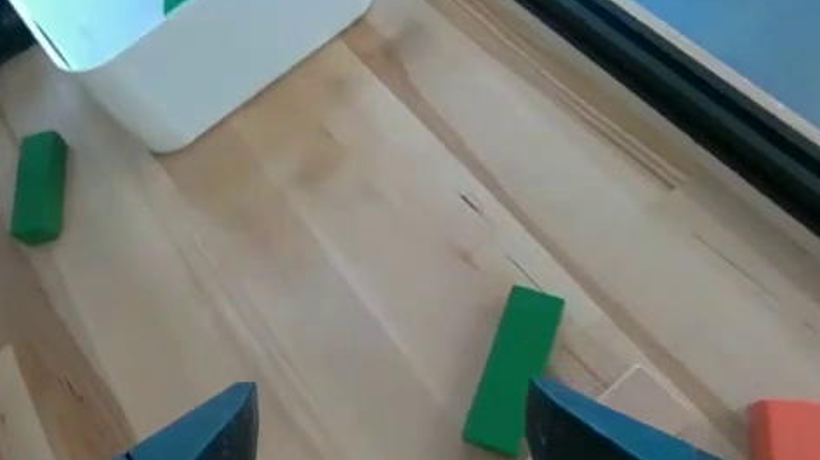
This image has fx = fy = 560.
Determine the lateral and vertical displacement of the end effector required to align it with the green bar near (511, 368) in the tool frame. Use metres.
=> Right: 0.063 m / down: 0.057 m
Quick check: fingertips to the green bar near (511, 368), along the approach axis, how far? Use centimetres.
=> 12.7 cm
